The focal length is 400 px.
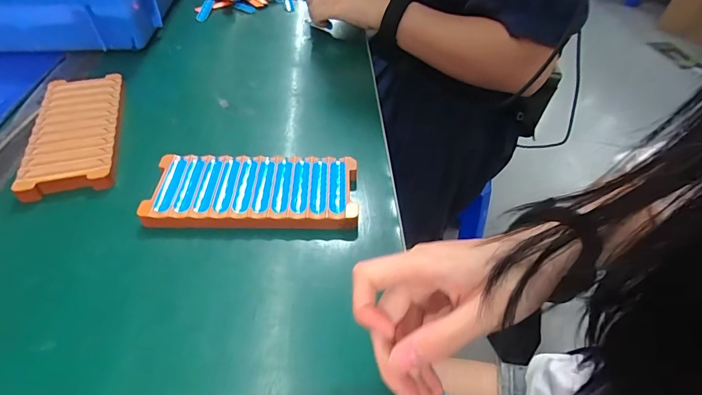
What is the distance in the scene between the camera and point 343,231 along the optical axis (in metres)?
0.332

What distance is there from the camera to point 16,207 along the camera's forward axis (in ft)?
1.110

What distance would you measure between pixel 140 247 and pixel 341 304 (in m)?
0.164

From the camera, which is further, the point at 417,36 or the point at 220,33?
the point at 220,33

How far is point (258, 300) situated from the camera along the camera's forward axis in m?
0.286

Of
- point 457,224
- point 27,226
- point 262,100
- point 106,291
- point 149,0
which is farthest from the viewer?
point 457,224

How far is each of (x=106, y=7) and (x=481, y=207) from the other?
0.723 metres

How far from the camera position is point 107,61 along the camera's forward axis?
1.683 ft

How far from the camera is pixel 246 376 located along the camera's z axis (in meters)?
0.250

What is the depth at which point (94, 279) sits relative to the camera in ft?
0.960

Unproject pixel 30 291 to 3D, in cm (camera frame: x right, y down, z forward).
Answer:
(-22.6, 6.6, 28.4)

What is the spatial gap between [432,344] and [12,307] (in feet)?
0.929

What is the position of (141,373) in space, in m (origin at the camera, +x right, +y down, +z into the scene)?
(-0.130, 0.109, 0.249)

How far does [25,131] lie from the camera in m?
0.406

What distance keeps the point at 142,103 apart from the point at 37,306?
239 mm

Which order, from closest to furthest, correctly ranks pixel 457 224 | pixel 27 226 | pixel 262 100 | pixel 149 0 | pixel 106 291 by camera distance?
pixel 106 291
pixel 27 226
pixel 262 100
pixel 149 0
pixel 457 224

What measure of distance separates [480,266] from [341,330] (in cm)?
11.9

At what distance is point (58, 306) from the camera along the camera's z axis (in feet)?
0.904

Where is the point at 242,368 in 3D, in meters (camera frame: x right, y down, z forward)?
(-0.068, 0.108, 0.253)

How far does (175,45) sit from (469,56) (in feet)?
1.260

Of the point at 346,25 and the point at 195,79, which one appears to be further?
the point at 346,25

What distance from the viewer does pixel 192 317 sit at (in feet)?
0.895

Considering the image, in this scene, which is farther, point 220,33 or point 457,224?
point 457,224
